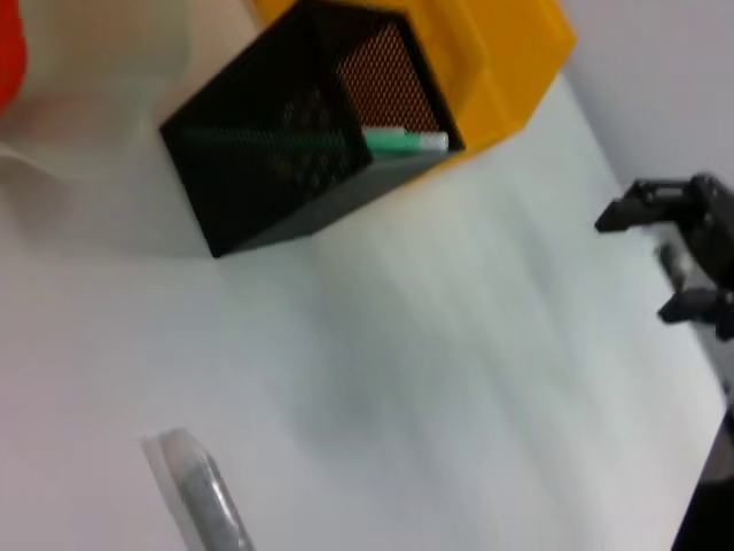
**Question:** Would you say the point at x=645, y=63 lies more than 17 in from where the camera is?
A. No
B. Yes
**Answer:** B. Yes

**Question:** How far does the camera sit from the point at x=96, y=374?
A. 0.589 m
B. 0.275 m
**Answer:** B. 0.275 m

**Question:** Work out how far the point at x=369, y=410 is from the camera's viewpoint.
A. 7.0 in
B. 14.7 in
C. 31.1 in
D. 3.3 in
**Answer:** B. 14.7 in

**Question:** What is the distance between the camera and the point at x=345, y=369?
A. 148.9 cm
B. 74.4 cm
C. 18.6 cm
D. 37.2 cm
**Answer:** D. 37.2 cm

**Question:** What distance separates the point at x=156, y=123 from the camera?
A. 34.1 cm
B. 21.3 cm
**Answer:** A. 34.1 cm

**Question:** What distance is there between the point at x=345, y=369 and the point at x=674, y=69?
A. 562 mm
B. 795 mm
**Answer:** A. 562 mm

